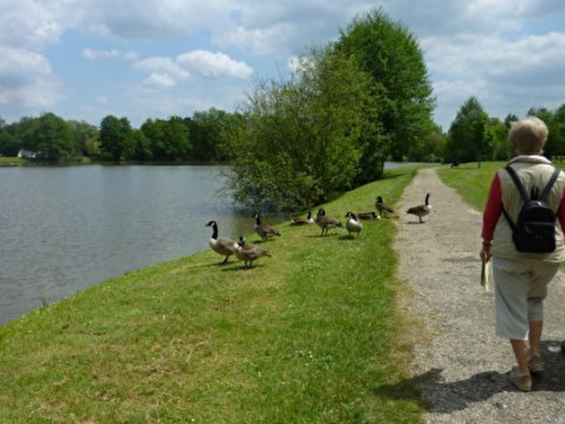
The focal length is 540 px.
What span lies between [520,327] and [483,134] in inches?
2803

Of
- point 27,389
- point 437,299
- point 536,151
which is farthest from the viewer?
point 437,299

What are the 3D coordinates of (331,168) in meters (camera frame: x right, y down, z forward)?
(3.32, -2.92, 36.76)

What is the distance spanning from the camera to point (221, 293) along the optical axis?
1095 centimetres

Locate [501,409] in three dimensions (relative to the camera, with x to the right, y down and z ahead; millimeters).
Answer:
(2138, 1930, 5379)

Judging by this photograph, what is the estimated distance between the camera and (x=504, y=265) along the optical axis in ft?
18.3

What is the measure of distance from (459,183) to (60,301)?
31997 millimetres

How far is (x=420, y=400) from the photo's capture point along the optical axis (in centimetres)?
565

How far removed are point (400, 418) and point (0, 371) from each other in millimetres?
5902

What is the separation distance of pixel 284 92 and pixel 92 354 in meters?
30.5

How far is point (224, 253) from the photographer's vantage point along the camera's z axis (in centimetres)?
1444

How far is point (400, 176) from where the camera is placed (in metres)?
51.8

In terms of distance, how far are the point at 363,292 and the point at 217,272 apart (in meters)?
4.59

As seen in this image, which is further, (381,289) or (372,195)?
(372,195)

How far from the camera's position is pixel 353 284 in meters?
10.8

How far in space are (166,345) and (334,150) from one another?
2975cm

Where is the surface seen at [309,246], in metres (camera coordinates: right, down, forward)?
(0.80, 1.03, 16.12)

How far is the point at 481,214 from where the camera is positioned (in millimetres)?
21859

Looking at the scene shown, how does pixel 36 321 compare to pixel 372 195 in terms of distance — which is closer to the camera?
pixel 36 321

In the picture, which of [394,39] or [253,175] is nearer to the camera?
[253,175]

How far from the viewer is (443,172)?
55758 mm

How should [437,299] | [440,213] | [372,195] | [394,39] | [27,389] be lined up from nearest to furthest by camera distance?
[27,389]
[437,299]
[440,213]
[372,195]
[394,39]

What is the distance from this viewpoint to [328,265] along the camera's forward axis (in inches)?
505
